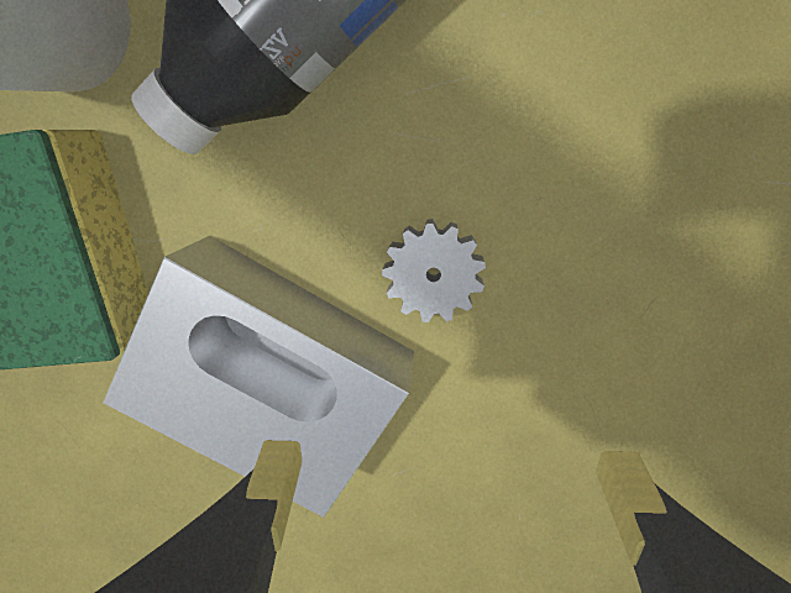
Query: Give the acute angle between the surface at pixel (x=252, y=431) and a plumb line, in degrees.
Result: 90
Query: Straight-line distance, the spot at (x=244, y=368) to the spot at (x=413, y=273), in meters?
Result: 0.090
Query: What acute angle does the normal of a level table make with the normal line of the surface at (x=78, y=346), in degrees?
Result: 0
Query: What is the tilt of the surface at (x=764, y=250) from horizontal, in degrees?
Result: 0
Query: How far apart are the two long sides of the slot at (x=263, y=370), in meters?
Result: 0.029
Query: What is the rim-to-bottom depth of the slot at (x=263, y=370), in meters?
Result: 0.038
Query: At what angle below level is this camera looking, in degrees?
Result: 71
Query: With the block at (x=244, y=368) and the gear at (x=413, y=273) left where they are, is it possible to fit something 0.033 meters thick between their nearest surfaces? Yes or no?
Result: no
